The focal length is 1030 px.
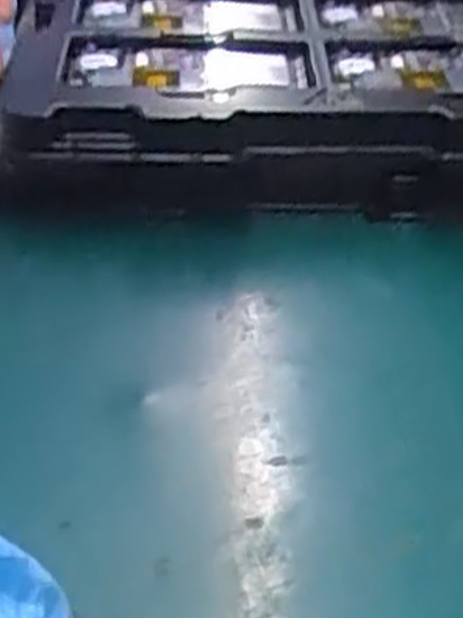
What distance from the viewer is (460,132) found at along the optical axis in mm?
530

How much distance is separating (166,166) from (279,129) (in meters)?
0.06

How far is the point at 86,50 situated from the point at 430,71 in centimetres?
19.4

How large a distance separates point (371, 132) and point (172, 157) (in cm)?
10.2

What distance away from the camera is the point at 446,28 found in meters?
0.65

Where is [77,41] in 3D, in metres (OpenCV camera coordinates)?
(-0.088, -0.152, 0.622)

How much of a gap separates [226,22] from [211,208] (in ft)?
0.56

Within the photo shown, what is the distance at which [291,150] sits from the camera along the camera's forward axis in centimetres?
54.1

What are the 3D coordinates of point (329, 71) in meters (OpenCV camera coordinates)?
(0.055, -0.130, 0.589)

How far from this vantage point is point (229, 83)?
563 millimetres

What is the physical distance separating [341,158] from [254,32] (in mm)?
160

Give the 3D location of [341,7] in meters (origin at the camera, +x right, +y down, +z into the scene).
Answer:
(0.071, -0.191, 0.686)

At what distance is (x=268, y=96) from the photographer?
0.55 metres

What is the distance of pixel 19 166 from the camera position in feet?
1.76

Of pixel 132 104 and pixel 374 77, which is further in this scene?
pixel 374 77

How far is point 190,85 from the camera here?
56.4 cm

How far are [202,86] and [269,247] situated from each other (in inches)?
3.58

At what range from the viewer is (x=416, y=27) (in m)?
0.66

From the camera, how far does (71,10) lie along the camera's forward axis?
0.66 meters
